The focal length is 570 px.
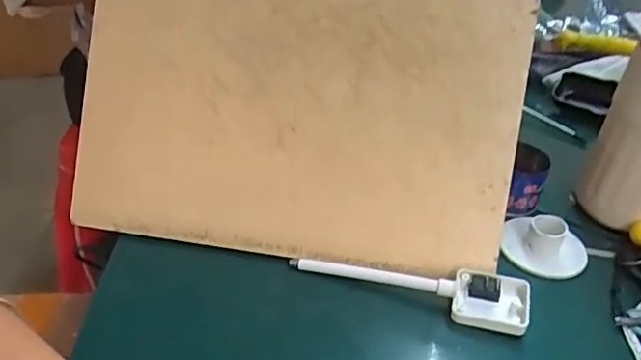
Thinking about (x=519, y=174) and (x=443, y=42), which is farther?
(x=519, y=174)

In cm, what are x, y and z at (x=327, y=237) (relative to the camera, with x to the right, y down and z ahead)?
(0.5, 4.0, 39.8)

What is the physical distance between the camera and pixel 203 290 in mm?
402

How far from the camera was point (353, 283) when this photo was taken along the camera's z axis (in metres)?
0.392

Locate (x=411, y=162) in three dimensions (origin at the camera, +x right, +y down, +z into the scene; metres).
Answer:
(0.061, -0.012, 0.383)

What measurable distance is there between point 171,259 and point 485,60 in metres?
0.255

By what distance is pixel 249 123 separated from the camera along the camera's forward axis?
1.291ft

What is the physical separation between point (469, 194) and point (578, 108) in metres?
0.360

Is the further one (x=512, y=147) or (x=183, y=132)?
(x=183, y=132)

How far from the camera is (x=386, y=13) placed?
387mm

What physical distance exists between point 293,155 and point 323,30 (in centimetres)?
9.0

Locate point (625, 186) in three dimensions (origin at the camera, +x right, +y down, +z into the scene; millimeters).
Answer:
(232, 5, 436)

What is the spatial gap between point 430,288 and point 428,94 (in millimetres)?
128

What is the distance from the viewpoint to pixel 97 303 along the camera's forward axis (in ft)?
1.328

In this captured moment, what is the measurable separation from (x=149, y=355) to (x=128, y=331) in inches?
0.88

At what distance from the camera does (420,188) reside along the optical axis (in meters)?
0.387

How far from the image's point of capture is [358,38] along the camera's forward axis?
387 millimetres

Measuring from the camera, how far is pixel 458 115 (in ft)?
1.246

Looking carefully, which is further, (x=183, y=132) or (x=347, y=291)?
(x=183, y=132)

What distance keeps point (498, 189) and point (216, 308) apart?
21.2 centimetres

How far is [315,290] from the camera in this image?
0.394 metres
